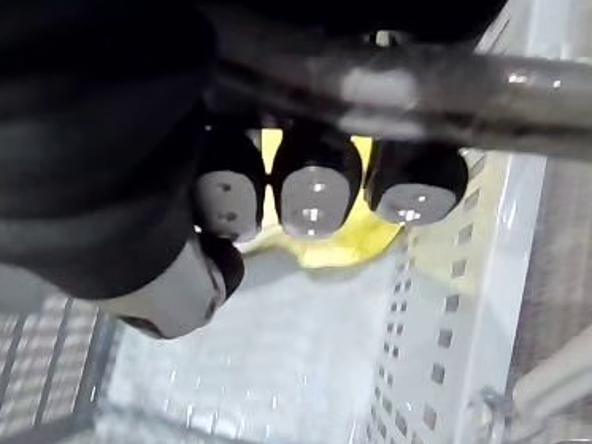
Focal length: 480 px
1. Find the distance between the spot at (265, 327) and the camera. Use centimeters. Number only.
35.7
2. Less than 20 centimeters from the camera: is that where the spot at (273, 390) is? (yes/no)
No.
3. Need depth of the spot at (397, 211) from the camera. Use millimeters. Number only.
99
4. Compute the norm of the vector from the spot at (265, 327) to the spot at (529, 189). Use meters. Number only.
0.228
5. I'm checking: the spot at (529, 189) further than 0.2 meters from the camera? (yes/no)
No.
